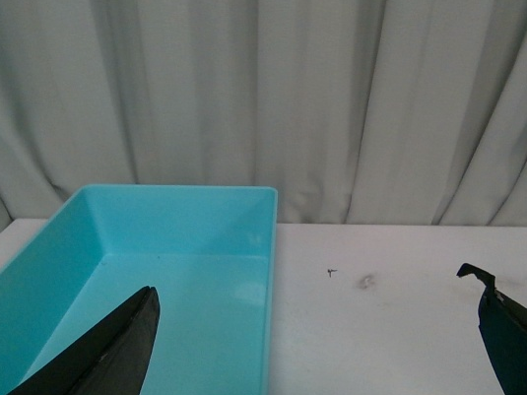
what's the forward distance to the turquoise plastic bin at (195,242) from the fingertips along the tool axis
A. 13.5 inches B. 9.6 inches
A. 13.5 inches

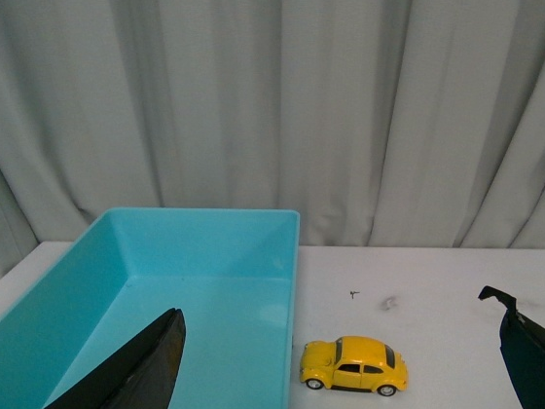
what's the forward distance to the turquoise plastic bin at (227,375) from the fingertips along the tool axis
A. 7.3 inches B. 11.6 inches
A. 7.3 inches

